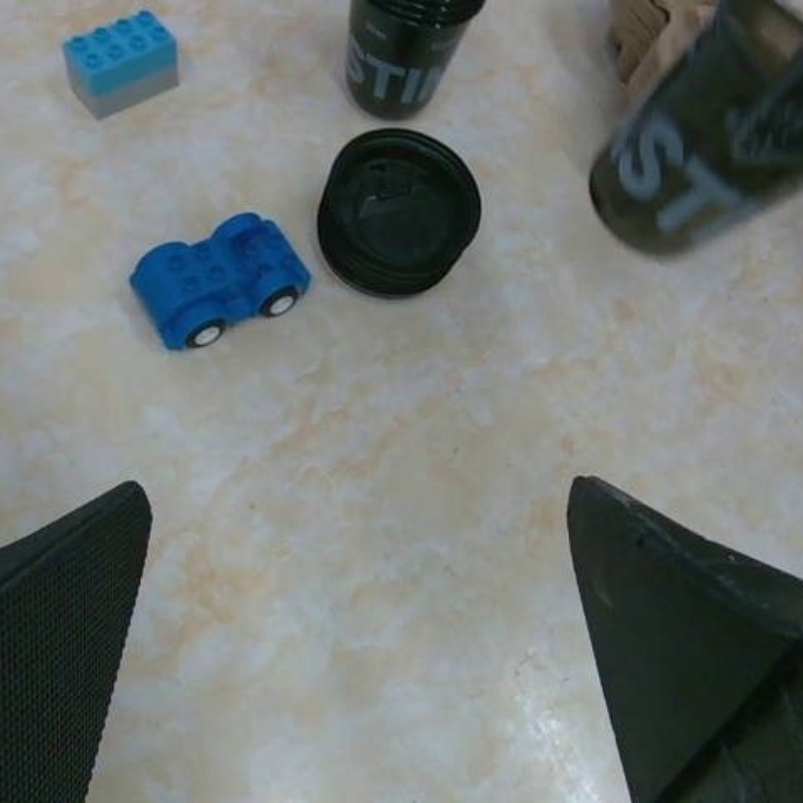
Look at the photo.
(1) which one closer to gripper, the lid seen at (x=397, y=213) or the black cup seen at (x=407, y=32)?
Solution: the lid
